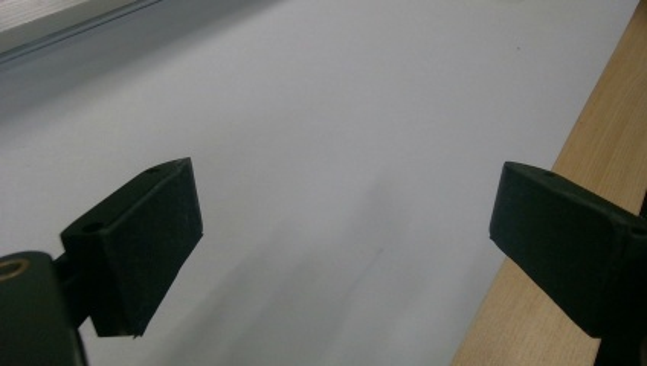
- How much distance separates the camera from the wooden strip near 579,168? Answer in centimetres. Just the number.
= 18.2
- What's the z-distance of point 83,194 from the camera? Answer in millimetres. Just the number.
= 138
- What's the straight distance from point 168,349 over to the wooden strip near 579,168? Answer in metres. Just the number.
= 0.218
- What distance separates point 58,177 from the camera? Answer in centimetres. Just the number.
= 14.1
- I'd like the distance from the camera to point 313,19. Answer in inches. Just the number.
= 8.9
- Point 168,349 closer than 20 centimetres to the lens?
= yes
